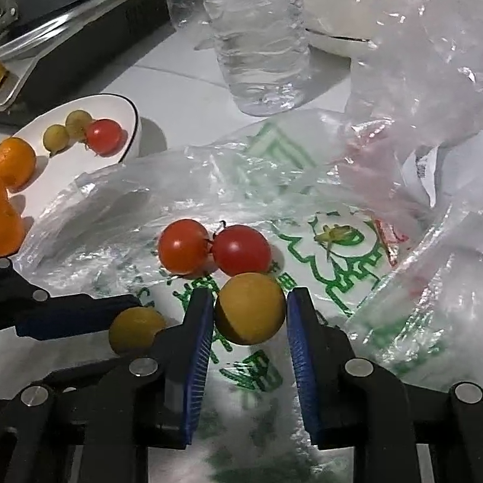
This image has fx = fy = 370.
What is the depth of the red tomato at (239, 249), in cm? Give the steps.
True size ≈ 2.7 cm
Edges: (211, 253), (270, 246)
Size in the image = sqrt((270 - 211)^2 + (253 - 246)^2) = 59 px
Depth = focal length * true size / size in the image = 370 * 2.7 / 59 = 16.9 cm
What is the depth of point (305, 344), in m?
0.089
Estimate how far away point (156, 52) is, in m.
0.410
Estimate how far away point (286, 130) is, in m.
0.196
